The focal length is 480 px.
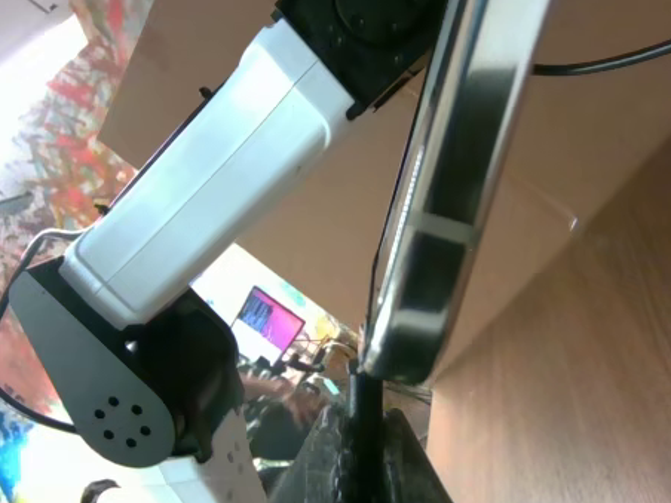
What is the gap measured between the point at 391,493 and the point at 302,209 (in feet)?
2.42

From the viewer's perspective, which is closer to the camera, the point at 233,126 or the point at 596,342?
the point at 233,126

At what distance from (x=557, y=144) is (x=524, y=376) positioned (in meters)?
0.34

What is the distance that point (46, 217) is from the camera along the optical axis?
2.40 m

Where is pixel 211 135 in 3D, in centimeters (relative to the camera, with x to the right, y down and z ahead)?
(-5.7, -5.4, 22.8)

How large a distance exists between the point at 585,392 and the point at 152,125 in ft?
2.36

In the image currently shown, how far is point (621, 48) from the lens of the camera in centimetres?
61.7

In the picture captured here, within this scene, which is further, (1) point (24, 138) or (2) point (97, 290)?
(1) point (24, 138)

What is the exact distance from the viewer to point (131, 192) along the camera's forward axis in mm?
247

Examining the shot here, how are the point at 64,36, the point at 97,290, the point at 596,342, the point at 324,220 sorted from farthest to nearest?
the point at 64,36, the point at 324,220, the point at 596,342, the point at 97,290

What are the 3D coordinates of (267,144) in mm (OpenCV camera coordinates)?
(-30, -49, 222)

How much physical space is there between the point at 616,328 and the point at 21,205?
2.64m

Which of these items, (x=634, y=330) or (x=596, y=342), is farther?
(x=596, y=342)

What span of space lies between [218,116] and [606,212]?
0.63m

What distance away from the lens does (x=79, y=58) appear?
2.13m

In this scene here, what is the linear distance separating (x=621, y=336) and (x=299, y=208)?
499mm

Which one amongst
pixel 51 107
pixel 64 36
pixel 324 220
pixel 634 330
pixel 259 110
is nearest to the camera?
pixel 259 110

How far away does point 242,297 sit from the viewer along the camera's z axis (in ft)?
7.43

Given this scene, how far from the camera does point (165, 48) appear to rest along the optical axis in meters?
0.75

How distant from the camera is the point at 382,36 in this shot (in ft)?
0.64

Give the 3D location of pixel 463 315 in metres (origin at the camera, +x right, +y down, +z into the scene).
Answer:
(0.222, 0.110, 0.817)

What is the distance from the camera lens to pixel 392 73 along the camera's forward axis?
200 mm

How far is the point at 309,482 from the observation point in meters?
0.06
